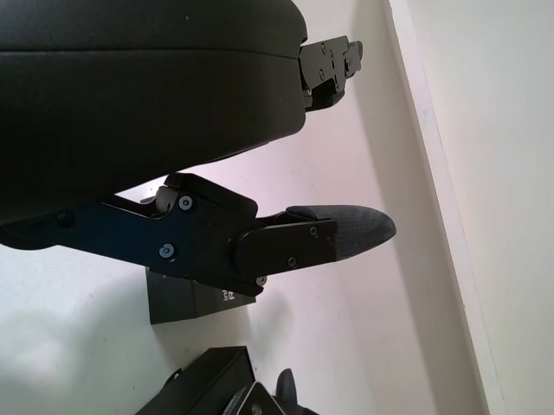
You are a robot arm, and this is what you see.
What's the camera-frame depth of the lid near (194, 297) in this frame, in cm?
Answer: 20.3 cm
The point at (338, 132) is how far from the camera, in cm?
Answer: 51.3 cm
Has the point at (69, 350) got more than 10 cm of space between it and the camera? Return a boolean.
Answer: true
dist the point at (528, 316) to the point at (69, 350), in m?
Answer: 0.536 m
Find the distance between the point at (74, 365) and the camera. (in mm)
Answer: 162 mm
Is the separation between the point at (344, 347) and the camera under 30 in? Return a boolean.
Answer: true
